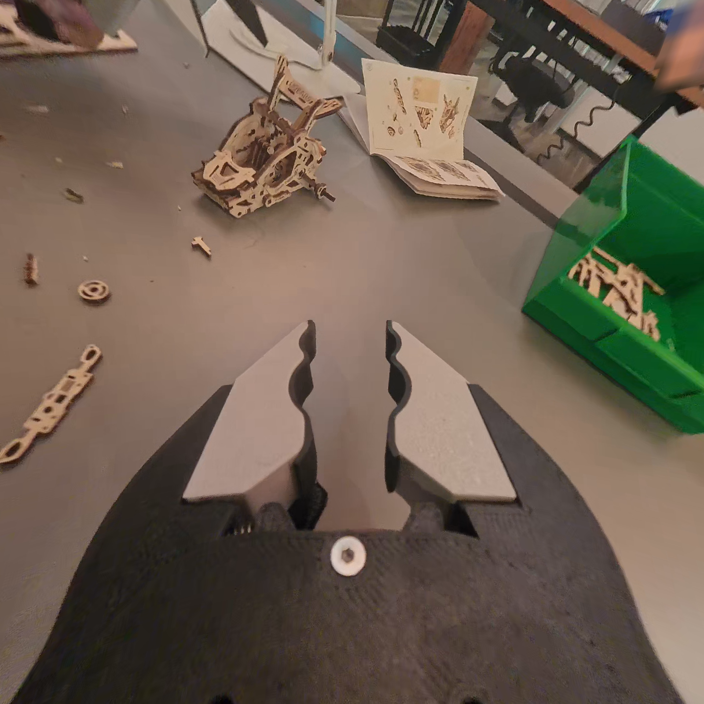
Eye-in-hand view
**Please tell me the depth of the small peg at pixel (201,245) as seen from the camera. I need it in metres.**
About 0.195m from the camera.

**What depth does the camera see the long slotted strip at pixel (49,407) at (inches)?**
Its depth is about 5.1in.

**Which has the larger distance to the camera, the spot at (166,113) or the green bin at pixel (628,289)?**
The green bin at pixel (628,289), it's more distant.

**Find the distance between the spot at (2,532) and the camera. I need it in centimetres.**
I'd estimate 10.8cm.

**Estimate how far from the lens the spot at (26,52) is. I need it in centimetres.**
Somewhere near 22.9cm.

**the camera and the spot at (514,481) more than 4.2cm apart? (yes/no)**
Yes

